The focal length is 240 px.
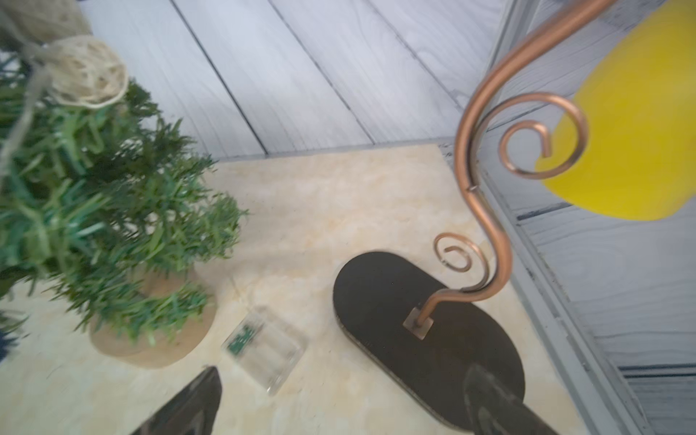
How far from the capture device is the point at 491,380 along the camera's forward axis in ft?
0.267

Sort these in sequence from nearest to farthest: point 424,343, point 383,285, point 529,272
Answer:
point 424,343, point 383,285, point 529,272

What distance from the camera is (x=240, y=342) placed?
0.908ft

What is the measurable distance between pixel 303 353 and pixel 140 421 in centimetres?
16.7

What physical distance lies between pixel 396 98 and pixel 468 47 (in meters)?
0.128

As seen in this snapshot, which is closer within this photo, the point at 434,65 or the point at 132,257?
the point at 132,257

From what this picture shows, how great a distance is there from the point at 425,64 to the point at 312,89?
0.640 feet

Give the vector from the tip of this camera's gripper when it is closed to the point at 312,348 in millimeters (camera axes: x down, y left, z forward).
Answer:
(72, 36, 179)

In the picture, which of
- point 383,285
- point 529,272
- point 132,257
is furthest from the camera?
point 529,272

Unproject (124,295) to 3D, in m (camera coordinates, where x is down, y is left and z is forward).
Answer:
(0.039, 0.143, 0.158)

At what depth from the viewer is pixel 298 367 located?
0.263 m

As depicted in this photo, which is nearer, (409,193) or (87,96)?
(87,96)

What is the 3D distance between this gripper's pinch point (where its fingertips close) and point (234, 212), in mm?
157

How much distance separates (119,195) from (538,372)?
39.5 cm

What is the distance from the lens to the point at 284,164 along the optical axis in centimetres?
46.5

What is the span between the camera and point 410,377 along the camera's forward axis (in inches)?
9.42

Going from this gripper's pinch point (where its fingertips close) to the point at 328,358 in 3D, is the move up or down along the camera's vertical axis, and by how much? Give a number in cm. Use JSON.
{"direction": "down", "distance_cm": 7.9}

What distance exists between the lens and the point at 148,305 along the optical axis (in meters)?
0.160

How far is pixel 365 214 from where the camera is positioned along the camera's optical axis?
0.385 m

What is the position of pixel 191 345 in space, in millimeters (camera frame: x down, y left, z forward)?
(117, 169, 269)

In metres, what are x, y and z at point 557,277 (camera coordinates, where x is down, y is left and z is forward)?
(0.058, -0.294, 0.334)

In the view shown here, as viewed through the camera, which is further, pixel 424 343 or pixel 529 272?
pixel 529 272

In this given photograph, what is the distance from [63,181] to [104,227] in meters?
0.029

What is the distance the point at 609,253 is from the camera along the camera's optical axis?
0.301 meters

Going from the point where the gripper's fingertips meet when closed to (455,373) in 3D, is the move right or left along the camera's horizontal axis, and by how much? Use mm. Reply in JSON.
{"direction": "right", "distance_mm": 109}

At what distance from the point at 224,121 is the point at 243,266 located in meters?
0.283

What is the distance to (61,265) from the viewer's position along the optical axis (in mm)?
137
